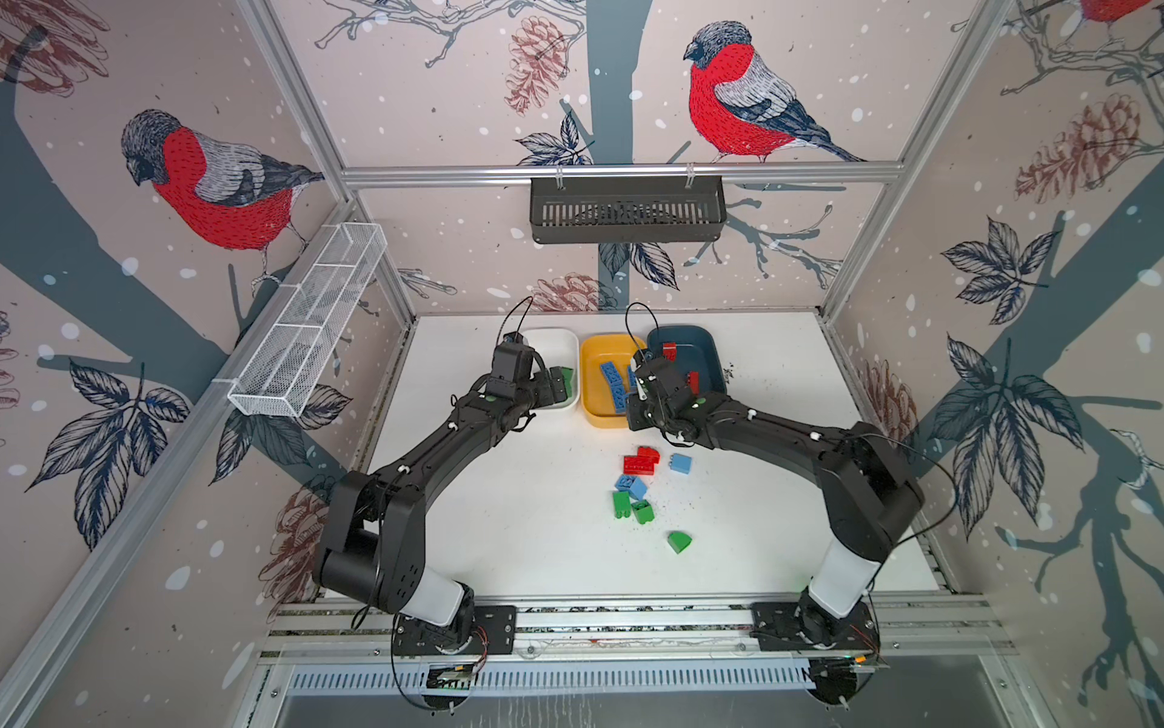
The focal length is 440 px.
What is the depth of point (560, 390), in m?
0.825
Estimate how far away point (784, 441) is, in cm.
54.6
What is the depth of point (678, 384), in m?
0.711
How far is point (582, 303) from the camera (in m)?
1.257
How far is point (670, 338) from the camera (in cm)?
110.3
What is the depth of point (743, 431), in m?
0.594
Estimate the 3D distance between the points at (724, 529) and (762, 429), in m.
0.379
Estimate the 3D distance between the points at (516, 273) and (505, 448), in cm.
47.3
